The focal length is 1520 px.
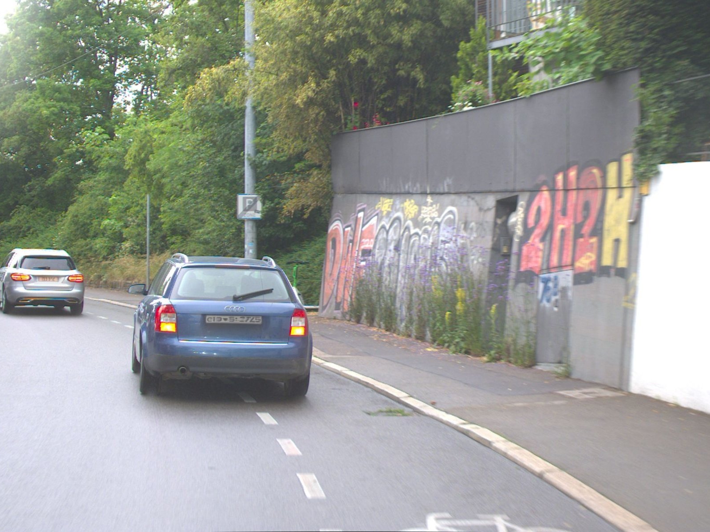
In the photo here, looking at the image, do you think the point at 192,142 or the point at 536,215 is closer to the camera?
the point at 536,215

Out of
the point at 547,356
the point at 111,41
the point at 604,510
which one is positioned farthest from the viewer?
the point at 111,41

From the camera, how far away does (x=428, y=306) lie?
79.4 feet

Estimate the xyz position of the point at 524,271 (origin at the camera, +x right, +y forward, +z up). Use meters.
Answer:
(2.17, 19.46, -0.07)

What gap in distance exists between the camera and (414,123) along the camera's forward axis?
3119 cm

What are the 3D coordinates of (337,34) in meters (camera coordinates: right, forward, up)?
(-0.34, 30.04, 4.55)

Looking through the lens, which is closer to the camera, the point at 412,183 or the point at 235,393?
the point at 235,393

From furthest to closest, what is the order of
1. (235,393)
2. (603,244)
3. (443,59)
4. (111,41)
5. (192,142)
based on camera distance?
(111,41), (192,142), (443,59), (603,244), (235,393)

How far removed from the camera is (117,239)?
5175cm

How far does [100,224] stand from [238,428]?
40828mm

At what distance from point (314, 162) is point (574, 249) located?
2011 cm

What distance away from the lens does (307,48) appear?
100.0ft

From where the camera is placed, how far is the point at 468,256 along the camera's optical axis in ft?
73.1

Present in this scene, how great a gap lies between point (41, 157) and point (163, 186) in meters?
19.8

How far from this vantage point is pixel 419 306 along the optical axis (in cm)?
2470

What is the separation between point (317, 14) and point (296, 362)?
16703 mm

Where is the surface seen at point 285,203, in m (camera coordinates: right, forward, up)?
(-1.63, 35.97, 1.48)

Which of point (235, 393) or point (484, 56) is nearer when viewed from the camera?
point (235, 393)

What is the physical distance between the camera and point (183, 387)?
47.5 ft

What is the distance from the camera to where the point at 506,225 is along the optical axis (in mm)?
20755

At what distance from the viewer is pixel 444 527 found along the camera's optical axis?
8353 mm

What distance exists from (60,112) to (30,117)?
5.72m

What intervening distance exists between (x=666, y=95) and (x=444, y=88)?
16203 mm
